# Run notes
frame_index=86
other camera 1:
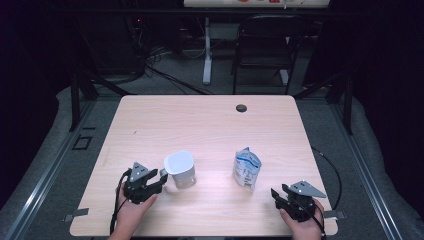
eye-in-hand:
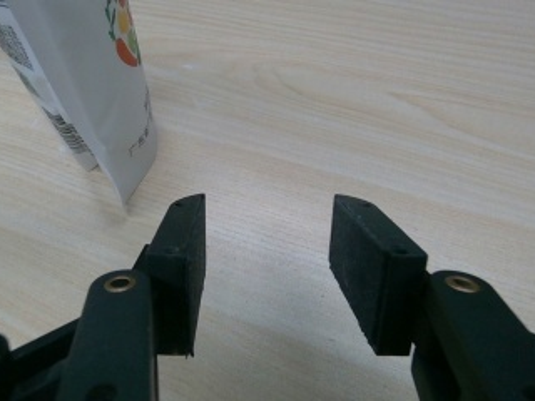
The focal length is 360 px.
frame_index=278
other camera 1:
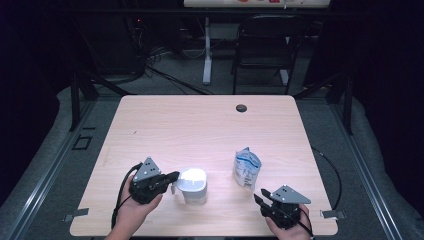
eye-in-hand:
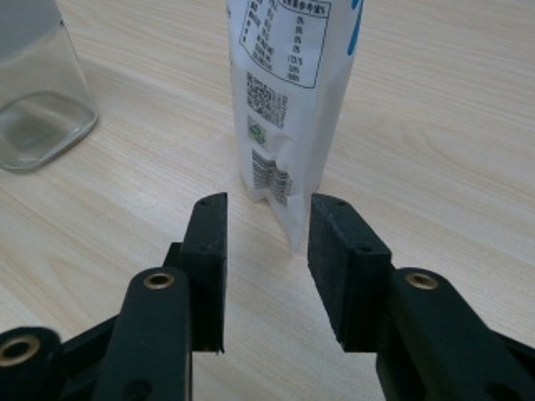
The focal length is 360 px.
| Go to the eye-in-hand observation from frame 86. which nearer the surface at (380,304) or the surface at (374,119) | The surface at (380,304). |
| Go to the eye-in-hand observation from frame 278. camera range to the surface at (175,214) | 192 millimetres. |
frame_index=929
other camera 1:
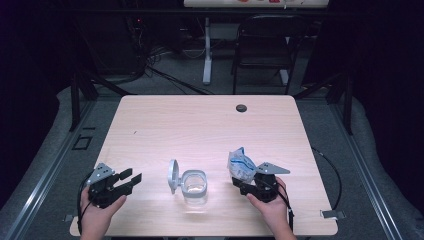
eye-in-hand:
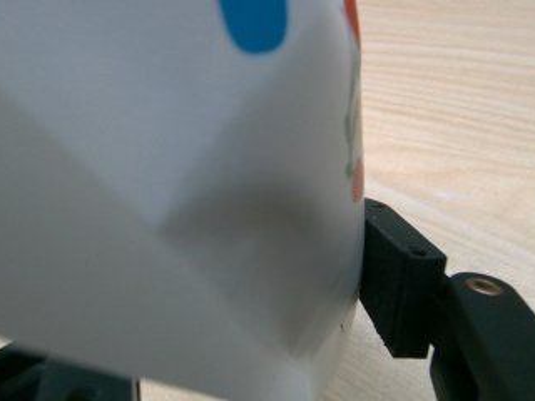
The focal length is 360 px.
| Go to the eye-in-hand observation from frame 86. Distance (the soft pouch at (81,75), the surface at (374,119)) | 146 millimetres. |
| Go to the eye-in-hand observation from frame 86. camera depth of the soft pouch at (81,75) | 110 millimetres. |
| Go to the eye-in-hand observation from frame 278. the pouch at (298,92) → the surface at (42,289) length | 145 millimetres. |
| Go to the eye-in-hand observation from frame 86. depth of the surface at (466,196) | 172 millimetres. |
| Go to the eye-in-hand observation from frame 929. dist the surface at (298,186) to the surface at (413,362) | 107 millimetres. |
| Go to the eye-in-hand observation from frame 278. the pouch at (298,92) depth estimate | 119 millimetres. |
